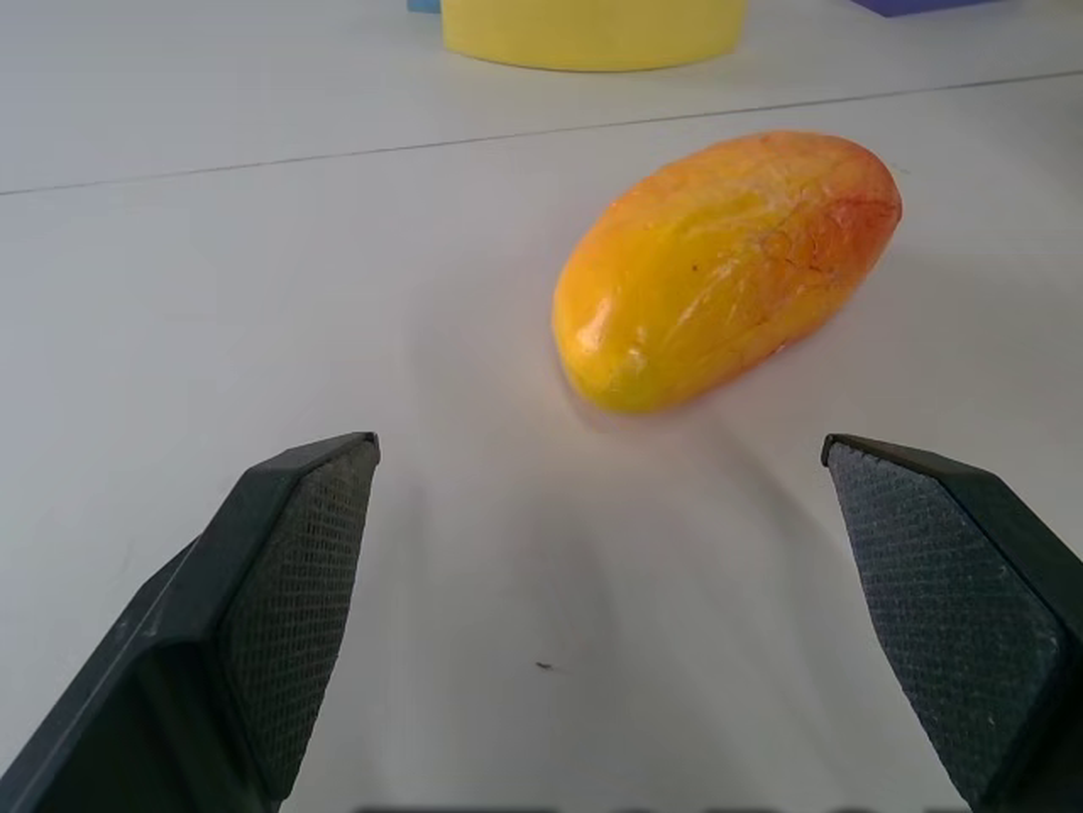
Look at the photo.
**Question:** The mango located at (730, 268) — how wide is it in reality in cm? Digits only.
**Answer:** 5.0

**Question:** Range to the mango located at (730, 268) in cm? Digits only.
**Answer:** 13.4

